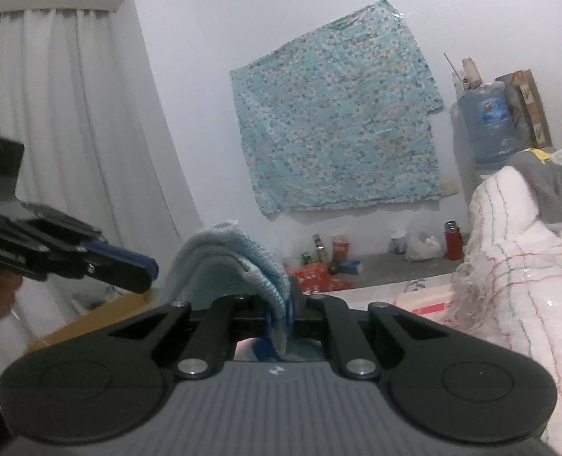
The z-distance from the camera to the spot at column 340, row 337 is 6.8 cm.
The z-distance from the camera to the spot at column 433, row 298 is 25.9 cm.
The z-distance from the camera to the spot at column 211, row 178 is 179.1 cm.
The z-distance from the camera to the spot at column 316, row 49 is 153.4 cm.
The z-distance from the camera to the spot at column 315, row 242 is 192.6 cm.
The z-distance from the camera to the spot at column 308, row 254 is 193.2 cm.
